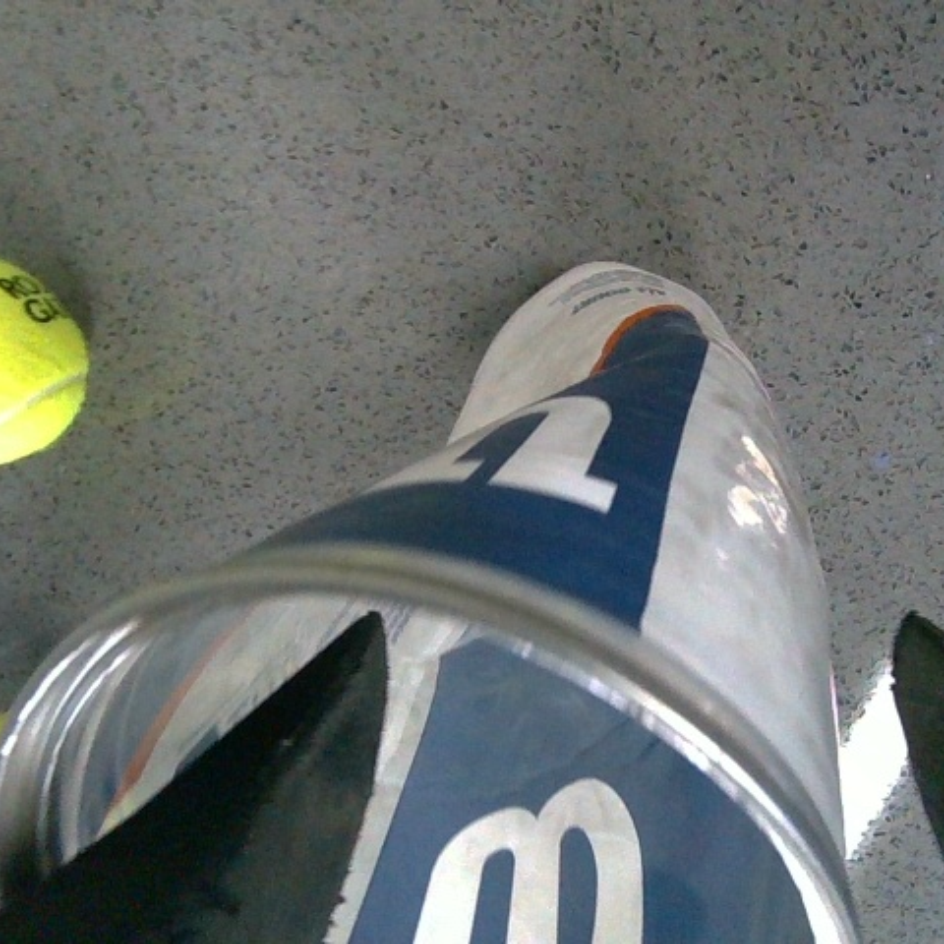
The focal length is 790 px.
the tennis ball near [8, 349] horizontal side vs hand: Left
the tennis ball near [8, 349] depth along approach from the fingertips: 14.8 cm
